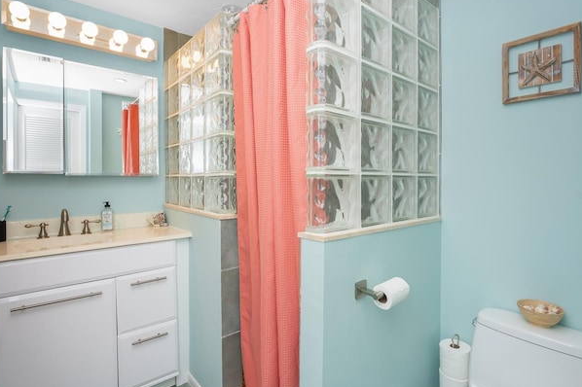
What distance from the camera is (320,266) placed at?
1023 millimetres

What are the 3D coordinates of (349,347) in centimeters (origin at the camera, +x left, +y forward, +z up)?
(-22, 111, -56)

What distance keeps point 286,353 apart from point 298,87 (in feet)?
3.49

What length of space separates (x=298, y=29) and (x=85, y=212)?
180cm

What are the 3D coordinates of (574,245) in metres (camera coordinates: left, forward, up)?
(-1.09, 1.15, -0.20)

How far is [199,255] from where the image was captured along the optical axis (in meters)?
1.78

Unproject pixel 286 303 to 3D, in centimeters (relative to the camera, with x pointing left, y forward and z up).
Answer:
(2, 127, -46)

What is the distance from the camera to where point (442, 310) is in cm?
156

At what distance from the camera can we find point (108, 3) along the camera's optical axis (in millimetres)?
2012

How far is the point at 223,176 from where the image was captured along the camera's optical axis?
1668 mm

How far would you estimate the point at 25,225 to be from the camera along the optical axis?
1.85m

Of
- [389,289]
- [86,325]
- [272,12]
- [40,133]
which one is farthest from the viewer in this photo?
[40,133]

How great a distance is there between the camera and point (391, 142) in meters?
1.31

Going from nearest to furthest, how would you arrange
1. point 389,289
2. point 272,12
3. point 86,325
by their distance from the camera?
point 389,289
point 272,12
point 86,325

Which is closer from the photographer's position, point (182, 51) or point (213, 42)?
point (213, 42)

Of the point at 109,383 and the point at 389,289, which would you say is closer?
the point at 389,289

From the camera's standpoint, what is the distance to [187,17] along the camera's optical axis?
213 cm

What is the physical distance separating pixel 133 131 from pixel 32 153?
1.91ft

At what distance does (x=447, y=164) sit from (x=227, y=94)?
3.92 feet

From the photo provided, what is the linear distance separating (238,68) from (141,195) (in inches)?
49.6

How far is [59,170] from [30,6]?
97 cm

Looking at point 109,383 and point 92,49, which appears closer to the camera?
point 109,383

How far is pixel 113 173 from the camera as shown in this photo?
211 centimetres
